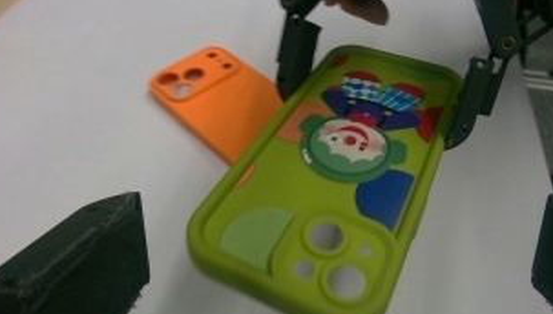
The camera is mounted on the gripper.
How much farther away does the orange phone case at (x=216, y=99) sit than point (x=384, y=269) (centimetres)?
Around 18.2 cm
From the camera, how far is the green phone case at (x=333, y=185) (centimetres)?
Around 15.6 cm
Less than 10 cm between the lens and point (x=117, y=119)?
No
I need to know which is nearer the camera, point (x=542, y=157) or point (x=214, y=0).
Point (x=542, y=157)
Need depth of point (x=424, y=170) from the camera. Report lengths in centimetres.
Around 15.7 cm
